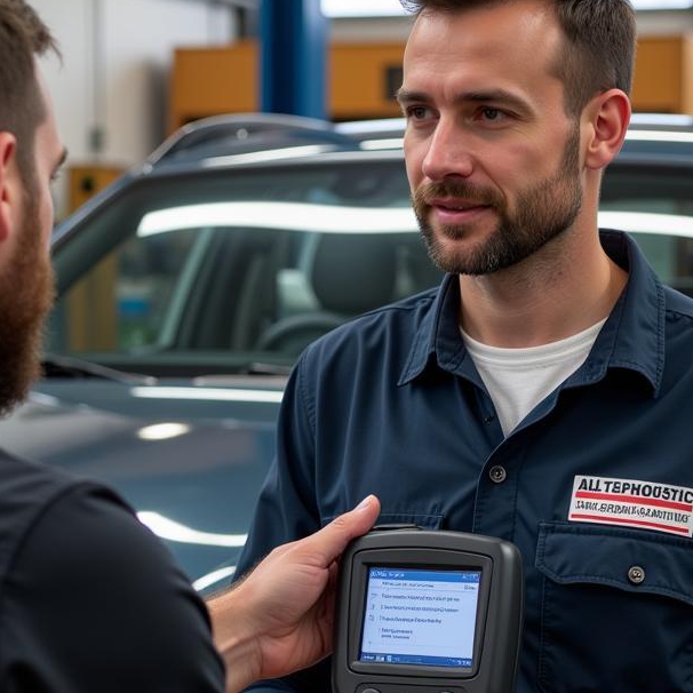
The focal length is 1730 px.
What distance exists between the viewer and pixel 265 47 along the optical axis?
7.31m

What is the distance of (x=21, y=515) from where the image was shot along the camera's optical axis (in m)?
1.13

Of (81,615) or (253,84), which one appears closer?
(81,615)

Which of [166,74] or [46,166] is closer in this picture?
[46,166]

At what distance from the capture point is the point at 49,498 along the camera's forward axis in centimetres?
114

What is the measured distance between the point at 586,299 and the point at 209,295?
204cm

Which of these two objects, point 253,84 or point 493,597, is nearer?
point 493,597

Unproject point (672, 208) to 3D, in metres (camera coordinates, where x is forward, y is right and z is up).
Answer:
(3.47, 0.65, 0.27)

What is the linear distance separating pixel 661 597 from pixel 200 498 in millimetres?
1033

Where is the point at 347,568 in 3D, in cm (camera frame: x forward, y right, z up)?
(181, 0, -23)

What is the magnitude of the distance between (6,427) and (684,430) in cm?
154

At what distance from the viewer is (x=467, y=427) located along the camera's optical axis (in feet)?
6.38

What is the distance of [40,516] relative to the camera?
1.13 m

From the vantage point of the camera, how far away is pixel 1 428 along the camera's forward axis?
3.05 meters

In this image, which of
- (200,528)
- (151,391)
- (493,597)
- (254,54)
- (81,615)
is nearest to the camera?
(81,615)

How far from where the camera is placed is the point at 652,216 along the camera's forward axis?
136 inches

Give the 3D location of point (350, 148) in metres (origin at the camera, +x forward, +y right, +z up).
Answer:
(3.92, 0.01, 0.45)

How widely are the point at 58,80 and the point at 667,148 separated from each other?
12621 millimetres

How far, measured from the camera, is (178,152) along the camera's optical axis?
413cm

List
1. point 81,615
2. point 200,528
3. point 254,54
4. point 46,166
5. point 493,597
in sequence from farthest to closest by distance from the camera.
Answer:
point 254,54
point 200,528
point 493,597
point 46,166
point 81,615

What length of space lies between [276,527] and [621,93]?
0.68 metres

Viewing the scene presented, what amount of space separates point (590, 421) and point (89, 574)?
0.89 m

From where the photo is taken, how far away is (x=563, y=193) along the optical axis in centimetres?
201
